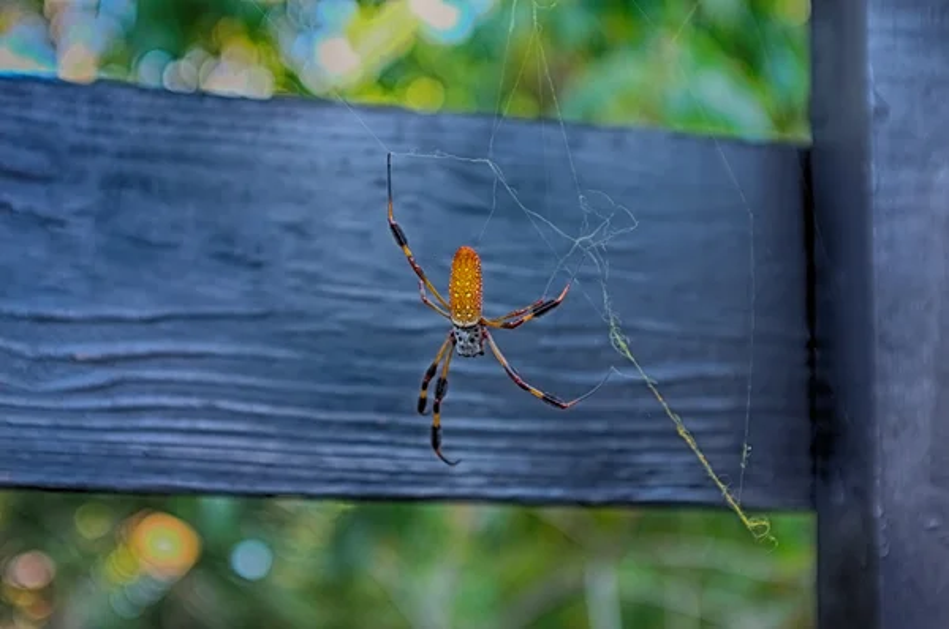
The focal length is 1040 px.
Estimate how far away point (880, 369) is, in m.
0.249
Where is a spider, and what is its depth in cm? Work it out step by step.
Pixel: (468, 324)
Endpoints: (386, 157), (557, 406)
Apparent size = √((557 − 386)² + (406 − 157)²) = 302 px
Real size ≈ 7.8 cm
Depth = focal length × real size ÷ apparent size = 1040 × 7.8 ÷ 302 = 26.9 cm
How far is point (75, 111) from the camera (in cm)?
25.3
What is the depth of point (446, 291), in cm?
26.3
